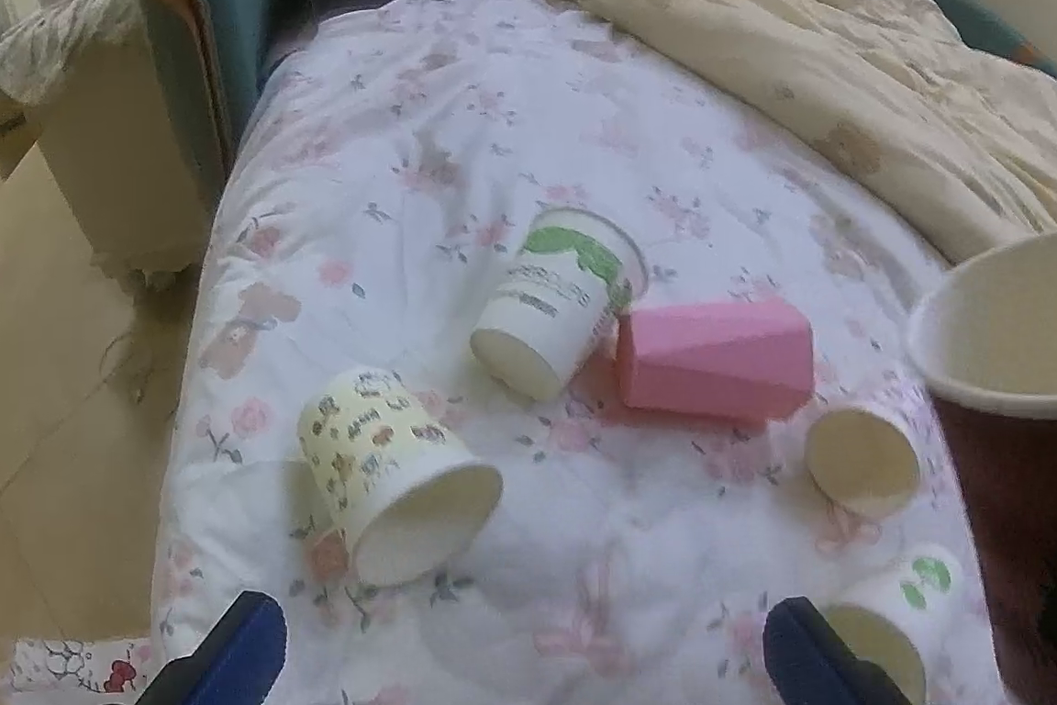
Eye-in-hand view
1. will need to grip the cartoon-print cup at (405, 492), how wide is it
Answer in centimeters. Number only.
5.5
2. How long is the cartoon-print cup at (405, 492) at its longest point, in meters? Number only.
0.091
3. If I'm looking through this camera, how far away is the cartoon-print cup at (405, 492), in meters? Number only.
0.189
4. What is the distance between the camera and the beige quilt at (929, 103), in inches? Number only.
18.8
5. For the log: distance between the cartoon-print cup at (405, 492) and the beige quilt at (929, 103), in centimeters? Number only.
76.3
